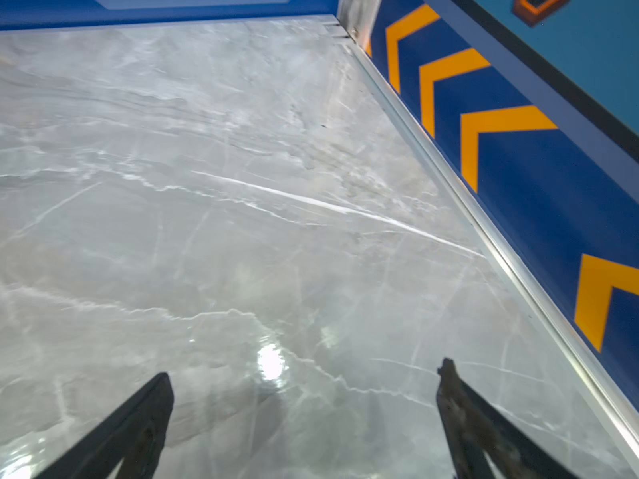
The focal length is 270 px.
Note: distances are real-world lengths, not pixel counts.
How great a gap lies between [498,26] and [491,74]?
3.4 cm

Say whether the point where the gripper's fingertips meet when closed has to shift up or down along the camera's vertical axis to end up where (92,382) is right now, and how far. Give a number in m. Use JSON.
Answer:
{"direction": "down", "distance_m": 0.021}

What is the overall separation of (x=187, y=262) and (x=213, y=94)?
165mm

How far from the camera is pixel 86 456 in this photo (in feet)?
0.19

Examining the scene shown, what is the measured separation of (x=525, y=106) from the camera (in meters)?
0.23

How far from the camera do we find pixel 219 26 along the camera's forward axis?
30.5cm

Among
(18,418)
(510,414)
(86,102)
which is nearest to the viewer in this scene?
(18,418)

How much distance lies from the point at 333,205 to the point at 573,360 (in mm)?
193

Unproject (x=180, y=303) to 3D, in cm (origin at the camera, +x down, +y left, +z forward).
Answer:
(3.6, 8.5, 16.0)

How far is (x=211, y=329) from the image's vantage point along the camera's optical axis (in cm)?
15.7

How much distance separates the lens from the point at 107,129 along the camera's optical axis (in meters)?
0.21

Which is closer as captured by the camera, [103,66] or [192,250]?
[192,250]

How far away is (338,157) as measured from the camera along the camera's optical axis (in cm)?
23.9

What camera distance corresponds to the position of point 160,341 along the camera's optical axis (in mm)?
149

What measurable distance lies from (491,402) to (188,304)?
0.19m

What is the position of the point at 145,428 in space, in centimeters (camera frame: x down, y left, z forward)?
(5.3, 5.2, 7.8)

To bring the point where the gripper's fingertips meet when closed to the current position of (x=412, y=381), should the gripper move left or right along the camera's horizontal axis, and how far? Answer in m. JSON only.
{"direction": "right", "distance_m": 0.059}

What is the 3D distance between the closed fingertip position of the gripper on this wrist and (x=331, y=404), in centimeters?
6.6

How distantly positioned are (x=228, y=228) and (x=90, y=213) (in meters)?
0.09

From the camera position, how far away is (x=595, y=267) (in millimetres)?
215

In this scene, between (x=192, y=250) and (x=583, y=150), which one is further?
(x=583, y=150)

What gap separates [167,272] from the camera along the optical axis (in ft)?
0.55

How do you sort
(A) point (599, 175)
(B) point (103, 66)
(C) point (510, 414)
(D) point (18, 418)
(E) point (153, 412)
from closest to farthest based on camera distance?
(E) point (153, 412) → (D) point (18, 418) → (C) point (510, 414) → (A) point (599, 175) → (B) point (103, 66)

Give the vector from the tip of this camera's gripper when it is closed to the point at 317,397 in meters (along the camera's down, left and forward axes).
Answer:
(0.033, -0.003, 0.055)

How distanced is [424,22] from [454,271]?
0.26m

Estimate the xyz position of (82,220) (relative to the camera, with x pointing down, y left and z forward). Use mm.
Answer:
(-12, 160, 172)

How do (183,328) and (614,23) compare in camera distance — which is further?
(614,23)
